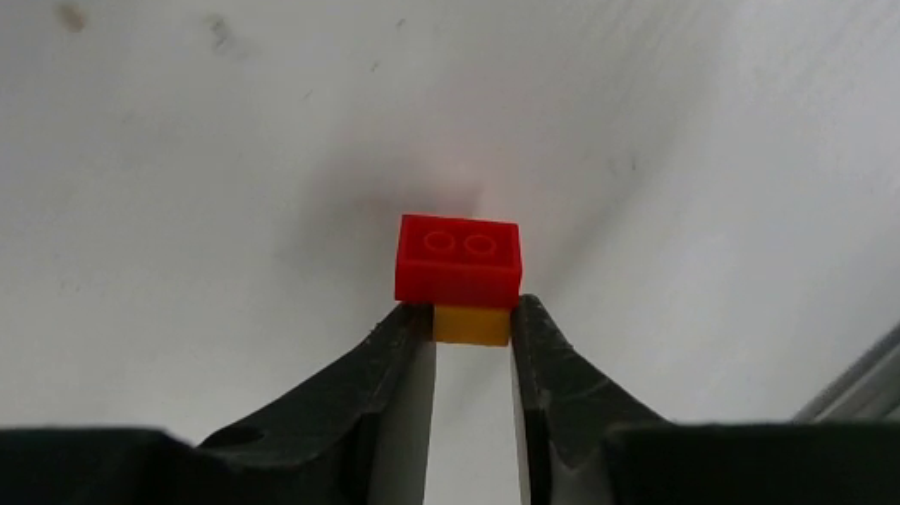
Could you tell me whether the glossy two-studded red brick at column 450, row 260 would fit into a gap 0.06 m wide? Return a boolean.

true

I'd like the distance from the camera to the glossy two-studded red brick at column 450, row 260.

130 mm

